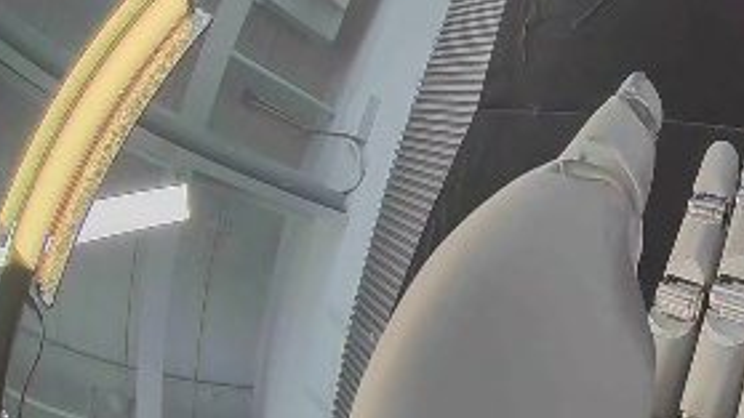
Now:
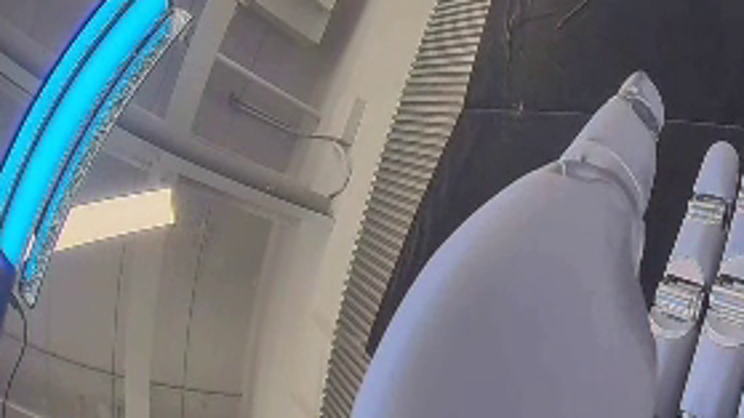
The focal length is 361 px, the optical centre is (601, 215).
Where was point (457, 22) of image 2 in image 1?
[470, 21]
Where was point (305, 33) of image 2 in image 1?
[319, 30]
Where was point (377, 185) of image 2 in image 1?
[391, 182]
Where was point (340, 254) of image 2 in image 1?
[354, 250]
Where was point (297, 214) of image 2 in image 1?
[310, 210]
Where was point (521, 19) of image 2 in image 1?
[536, 20]
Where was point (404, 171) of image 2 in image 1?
[418, 169]
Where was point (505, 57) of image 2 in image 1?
[520, 57]
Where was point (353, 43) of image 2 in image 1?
[367, 41]
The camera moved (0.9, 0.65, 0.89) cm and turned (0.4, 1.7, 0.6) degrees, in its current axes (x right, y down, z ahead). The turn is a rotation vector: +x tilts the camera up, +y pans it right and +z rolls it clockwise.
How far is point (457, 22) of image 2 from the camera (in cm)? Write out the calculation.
In image 1: (470, 21)
Lens distortion: too large to triangulate
Depth by eye ~ 124.8 cm
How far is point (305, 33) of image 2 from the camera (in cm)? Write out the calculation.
In image 1: (319, 30)
Lens distortion: too large to triangulate
Depth by eye ~ 145.9 cm
